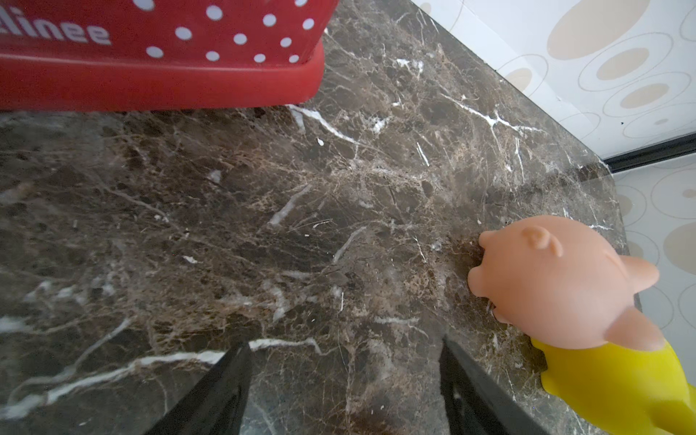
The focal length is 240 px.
How far vertically does the yellow pig at pixel (618, 380) sit from the gripper's forward line, in the gripper's own frame in mm? Return JSON. Use signs: + is down. Answer: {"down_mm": 139}
Lateral offset, tool tip to the peach-pink pig at pixel (557, 278) in mm? Return JSON. Count right as positive. Answer: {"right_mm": 168}
Operator question: is the yellow pig at pixel (618, 380) to the gripper's left in this view? Return JSON. Answer: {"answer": false}
